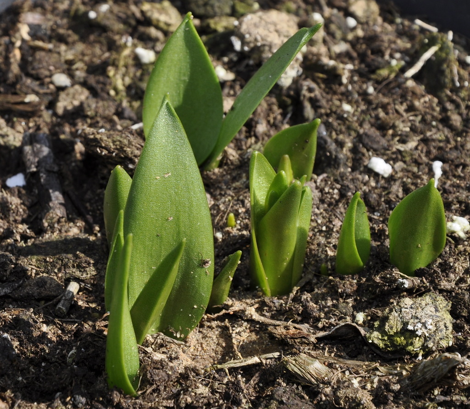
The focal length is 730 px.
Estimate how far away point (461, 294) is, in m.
0.144
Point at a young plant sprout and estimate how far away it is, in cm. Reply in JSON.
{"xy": [158, 247], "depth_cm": 13.2}
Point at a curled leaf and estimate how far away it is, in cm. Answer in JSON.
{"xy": [122, 332], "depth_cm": 11.4}
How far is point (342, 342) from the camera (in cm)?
14.0
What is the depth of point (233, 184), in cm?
17.4
